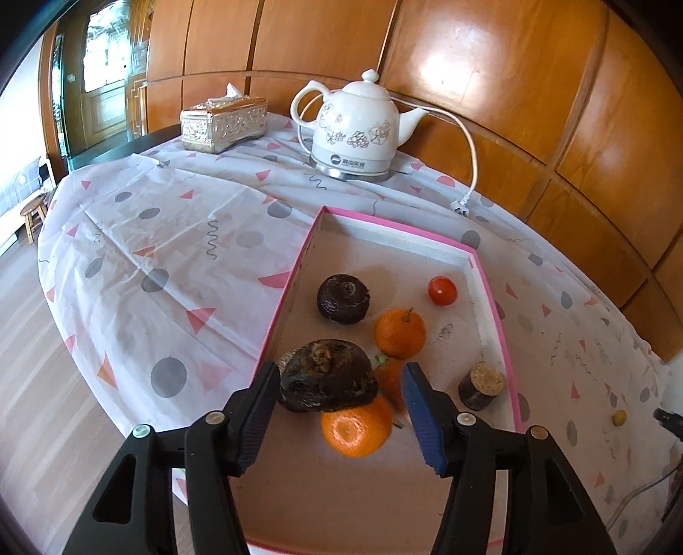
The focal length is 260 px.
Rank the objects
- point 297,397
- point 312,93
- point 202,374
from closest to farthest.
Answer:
1. point 297,397
2. point 202,374
3. point 312,93

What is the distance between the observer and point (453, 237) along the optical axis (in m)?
0.338

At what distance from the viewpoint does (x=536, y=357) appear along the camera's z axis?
23.9 centimetres

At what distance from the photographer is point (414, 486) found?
0.446ft

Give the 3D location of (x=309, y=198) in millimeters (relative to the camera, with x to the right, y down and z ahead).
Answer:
(-40, -134, 335)

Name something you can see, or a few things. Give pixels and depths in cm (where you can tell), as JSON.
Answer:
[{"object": "dark water chestnut", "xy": [326, 382]}, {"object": "orange", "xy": [356, 431], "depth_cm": 12.8}, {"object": "pink-rimmed box", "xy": [279, 315], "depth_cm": 18.0}, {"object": "small tomato", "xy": [443, 290], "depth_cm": 23.8}]

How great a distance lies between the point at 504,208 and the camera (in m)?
0.441

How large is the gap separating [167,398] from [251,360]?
71mm

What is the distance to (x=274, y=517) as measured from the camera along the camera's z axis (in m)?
0.110

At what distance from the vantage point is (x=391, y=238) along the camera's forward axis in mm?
291

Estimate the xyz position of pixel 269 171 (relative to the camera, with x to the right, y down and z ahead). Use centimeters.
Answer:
(-11.1, -20.0, 37.4)

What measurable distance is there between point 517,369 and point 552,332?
0.134m

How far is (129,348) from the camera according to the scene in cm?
15.9

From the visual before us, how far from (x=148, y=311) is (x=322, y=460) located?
18.3cm

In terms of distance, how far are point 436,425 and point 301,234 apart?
0.831ft

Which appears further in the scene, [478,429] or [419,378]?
[419,378]

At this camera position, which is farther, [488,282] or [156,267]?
[488,282]

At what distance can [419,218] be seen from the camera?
33.7 cm
